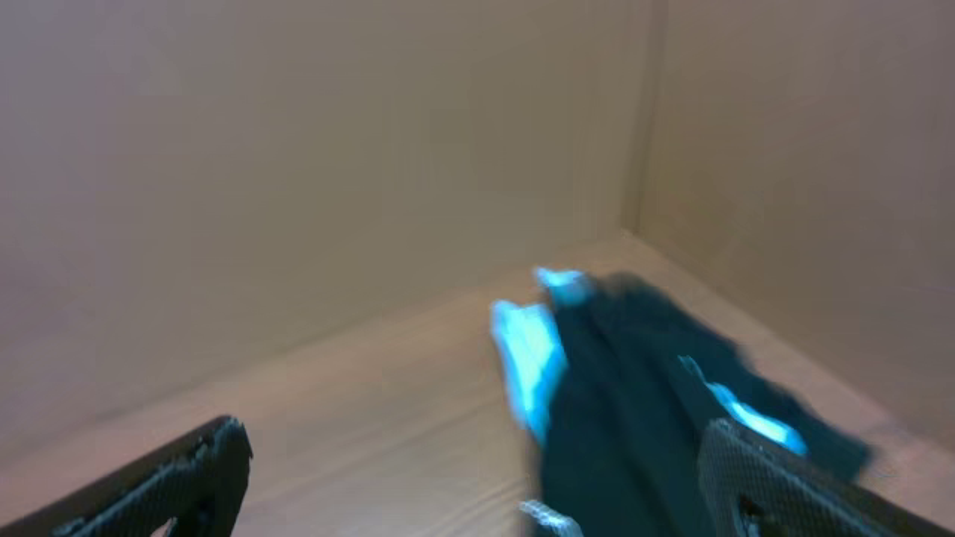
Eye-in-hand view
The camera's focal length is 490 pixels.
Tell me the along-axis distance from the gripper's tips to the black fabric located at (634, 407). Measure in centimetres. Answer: 28.3 centimetres
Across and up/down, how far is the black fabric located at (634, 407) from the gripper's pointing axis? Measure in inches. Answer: 5.8 inches to the right; 9.2 inches down
